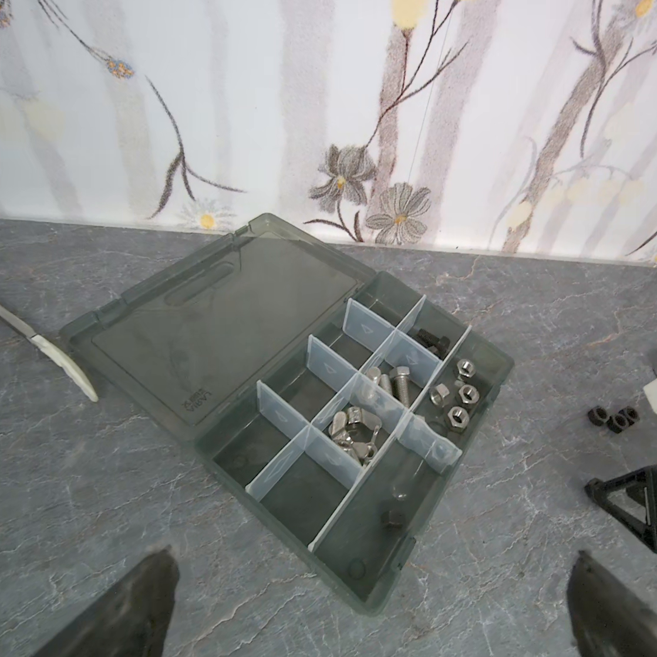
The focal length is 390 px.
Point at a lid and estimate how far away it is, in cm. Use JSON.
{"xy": [188, 339], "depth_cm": 43.6}
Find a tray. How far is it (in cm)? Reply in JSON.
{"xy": [242, 343], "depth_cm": 44.9}
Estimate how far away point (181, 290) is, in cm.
47.2
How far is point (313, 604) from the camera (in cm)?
32.4
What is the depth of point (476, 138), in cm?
55.1
